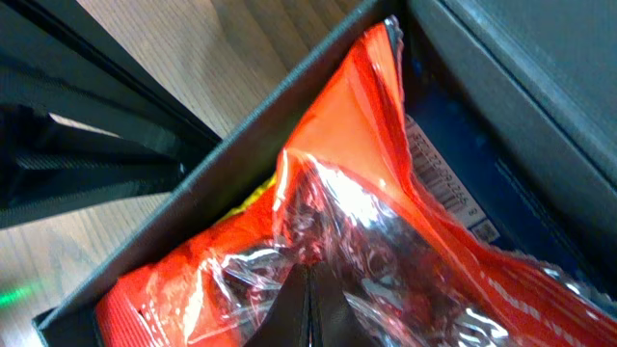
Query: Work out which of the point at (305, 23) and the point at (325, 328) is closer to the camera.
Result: point at (325, 328)
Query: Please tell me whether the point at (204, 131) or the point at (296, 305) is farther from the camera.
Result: point at (204, 131)
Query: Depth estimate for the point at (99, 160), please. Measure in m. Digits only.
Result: 0.107
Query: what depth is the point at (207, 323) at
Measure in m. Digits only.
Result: 0.103
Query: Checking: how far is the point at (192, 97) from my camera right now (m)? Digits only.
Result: 0.186
